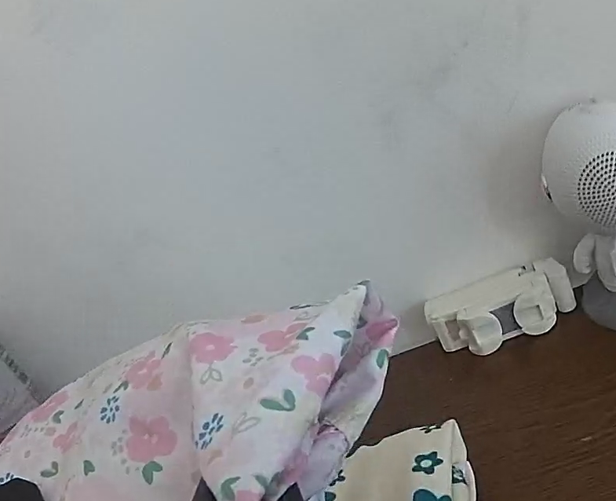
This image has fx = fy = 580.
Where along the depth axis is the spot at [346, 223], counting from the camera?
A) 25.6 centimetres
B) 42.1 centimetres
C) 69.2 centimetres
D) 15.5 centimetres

B) 42.1 centimetres

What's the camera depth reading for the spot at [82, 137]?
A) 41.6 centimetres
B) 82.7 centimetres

A) 41.6 centimetres

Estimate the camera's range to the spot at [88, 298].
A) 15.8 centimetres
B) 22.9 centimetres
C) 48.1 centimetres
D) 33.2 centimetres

C) 48.1 centimetres

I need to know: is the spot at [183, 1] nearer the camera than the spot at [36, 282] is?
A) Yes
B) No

A) Yes

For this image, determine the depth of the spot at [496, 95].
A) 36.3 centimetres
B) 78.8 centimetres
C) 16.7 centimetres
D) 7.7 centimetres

A) 36.3 centimetres

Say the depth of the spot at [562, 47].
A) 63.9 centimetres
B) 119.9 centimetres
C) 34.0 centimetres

C) 34.0 centimetres

